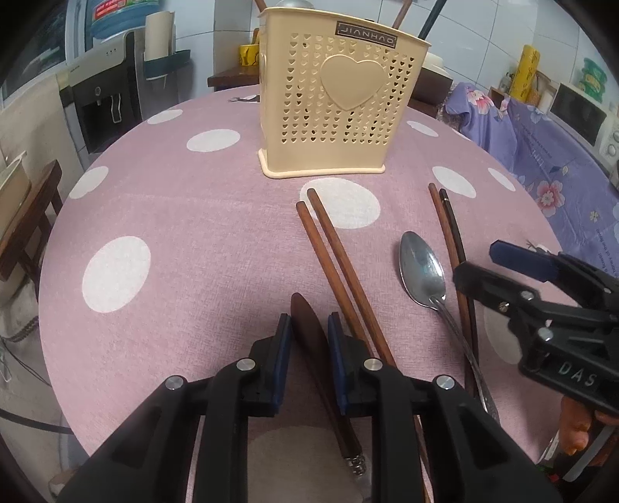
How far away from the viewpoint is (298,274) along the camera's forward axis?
0.153 meters

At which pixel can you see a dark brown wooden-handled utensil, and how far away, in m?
[310,332], 0.121 m

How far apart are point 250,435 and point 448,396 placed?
9.3 centimetres

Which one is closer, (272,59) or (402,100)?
(272,59)

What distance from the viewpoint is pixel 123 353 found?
0.103 meters

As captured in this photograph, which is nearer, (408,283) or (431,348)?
(431,348)

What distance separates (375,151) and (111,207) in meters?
0.276

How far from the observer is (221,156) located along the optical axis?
0.233 m

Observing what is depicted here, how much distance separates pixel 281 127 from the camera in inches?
6.79

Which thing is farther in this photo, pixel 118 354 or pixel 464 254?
pixel 464 254

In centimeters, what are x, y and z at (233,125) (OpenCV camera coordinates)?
(-10.9, -19.2, 28.9)

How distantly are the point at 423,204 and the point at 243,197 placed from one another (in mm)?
174

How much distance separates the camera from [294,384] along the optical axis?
0.112 metres

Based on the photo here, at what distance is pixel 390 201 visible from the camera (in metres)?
0.212

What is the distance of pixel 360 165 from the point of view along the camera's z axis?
229mm

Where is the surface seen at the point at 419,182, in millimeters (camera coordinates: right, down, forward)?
(128, -90, 245)

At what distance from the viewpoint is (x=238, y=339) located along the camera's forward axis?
0.402 feet

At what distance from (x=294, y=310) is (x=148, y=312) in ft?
0.308
